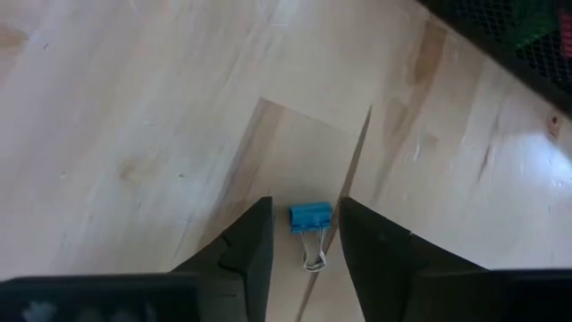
[request] Quick one: lateral offset from the jaws to the small blue binder clip at pixel (310,217)? Answer in a sentence.
[reply] The left/right gap between the gripper fingers and the small blue binder clip at pixel (310,217) measures 1 millimeter left.
